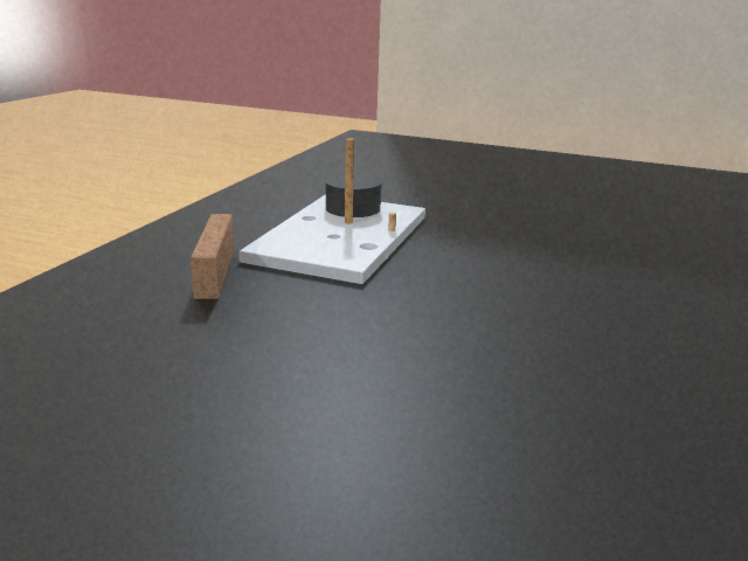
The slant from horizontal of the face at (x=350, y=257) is 0°.
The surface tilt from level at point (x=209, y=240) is 0°.
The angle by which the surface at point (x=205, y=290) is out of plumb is 0°.
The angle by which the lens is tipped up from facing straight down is 66°.
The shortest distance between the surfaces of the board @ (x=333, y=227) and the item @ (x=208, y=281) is 0.6 cm.
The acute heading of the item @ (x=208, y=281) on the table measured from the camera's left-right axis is 86°.
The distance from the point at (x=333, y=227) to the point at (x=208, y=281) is 13.3 cm.
